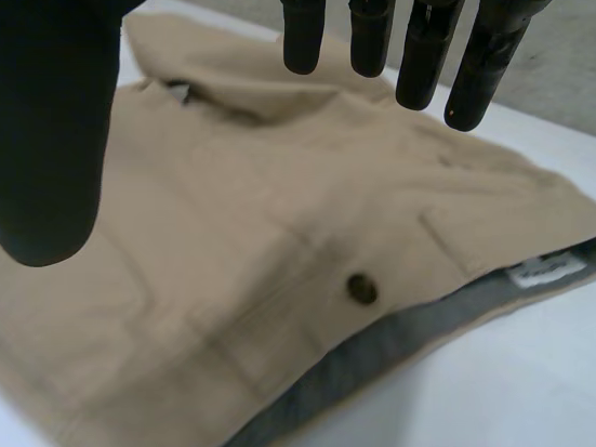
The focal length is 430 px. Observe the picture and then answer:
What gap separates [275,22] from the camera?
809 millimetres

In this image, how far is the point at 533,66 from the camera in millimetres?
635

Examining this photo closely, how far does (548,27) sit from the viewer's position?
60.5 cm

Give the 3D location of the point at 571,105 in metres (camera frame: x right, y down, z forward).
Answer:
(0.408, -0.176, 0.633)

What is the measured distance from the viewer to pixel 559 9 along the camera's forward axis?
59.0 centimetres

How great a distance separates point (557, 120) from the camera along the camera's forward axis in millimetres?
650

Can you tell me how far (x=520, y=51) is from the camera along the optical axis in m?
0.634

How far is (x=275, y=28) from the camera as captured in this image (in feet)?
2.675

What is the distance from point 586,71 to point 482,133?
0.184m

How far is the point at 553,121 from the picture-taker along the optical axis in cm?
65.2

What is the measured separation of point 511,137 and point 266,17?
505 millimetres

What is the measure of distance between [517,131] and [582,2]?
18.8 cm

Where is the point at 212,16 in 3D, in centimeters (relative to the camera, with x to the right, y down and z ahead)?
(-16.8, -40.7, 82.0)

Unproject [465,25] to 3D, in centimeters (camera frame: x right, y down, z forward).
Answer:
(26.1, -30.9, 65.7)

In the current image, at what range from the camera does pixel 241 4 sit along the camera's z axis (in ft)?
2.712
